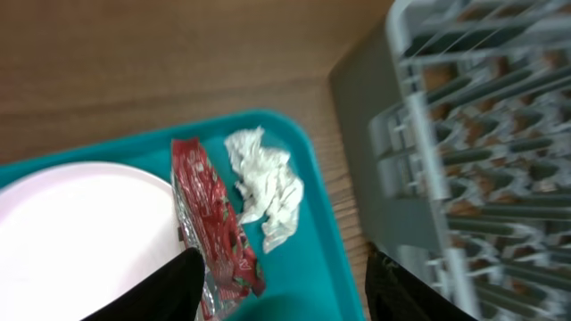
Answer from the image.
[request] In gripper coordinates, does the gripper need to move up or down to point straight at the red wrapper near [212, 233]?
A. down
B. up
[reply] A
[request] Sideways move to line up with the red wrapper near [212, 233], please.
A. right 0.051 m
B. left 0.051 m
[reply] B
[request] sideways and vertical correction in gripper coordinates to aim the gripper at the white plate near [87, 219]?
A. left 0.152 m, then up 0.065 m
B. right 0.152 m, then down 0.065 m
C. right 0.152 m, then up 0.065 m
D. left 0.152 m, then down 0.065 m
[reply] D
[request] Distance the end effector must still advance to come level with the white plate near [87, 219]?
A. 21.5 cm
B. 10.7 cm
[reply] B
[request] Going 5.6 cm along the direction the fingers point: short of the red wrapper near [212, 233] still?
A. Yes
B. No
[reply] A
